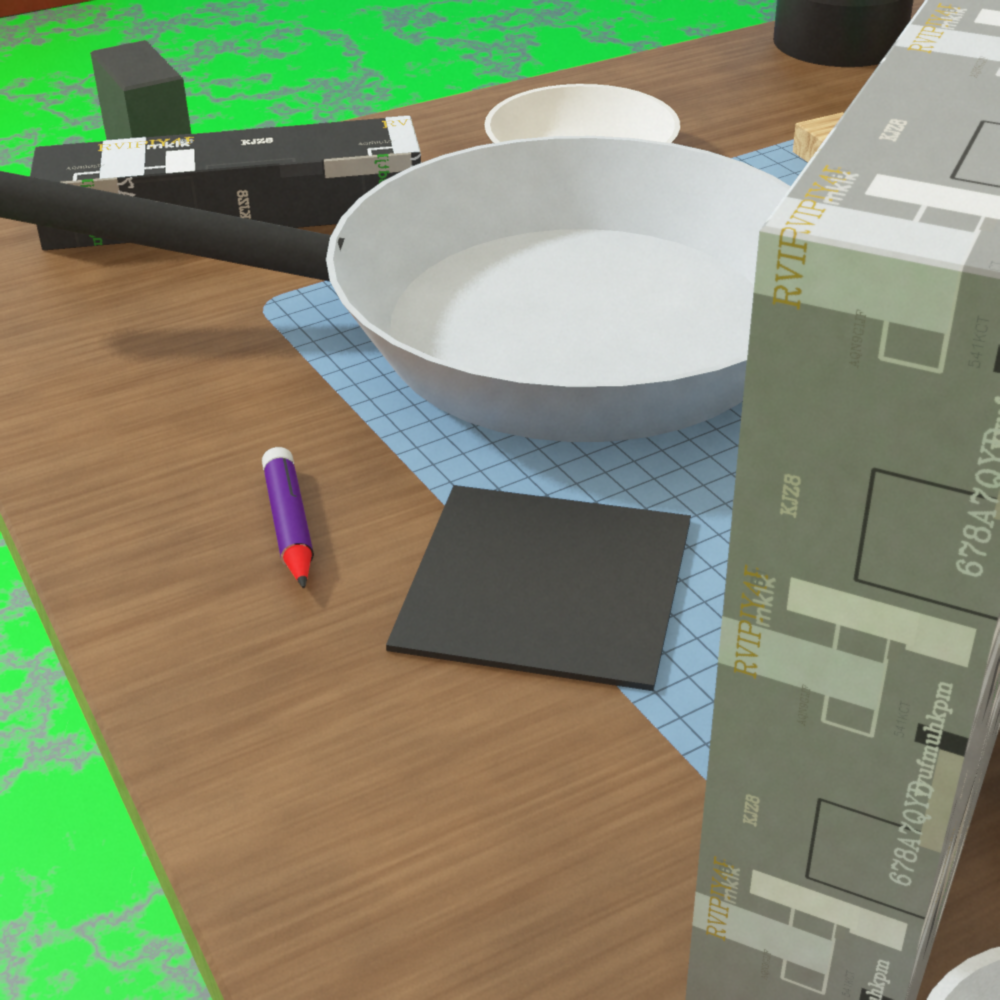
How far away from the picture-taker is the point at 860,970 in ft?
1.19

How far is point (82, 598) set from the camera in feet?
1.96

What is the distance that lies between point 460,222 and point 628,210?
0.09 m

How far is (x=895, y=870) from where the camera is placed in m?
0.34

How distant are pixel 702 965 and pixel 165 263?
0.53 m

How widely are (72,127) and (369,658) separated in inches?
104.84

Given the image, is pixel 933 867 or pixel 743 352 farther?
pixel 743 352

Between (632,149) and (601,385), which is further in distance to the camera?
(632,149)

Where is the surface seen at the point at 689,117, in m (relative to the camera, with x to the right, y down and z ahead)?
(0.116, -0.233, 0.940)

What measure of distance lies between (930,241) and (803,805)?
137 mm

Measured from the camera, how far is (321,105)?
10.019 ft

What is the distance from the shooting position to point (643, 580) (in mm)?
595

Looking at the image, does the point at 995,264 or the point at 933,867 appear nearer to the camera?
the point at 995,264

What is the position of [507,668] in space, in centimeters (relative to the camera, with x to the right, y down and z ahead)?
(0.3, 6.1, 56.2)

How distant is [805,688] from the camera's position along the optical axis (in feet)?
1.04

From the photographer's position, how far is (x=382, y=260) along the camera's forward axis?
762mm

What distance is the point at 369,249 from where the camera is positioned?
756mm

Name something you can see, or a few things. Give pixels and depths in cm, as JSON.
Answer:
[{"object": "box", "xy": [238, 171], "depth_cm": 81.0}, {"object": "pan", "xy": [512, 275], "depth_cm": 78.2}]
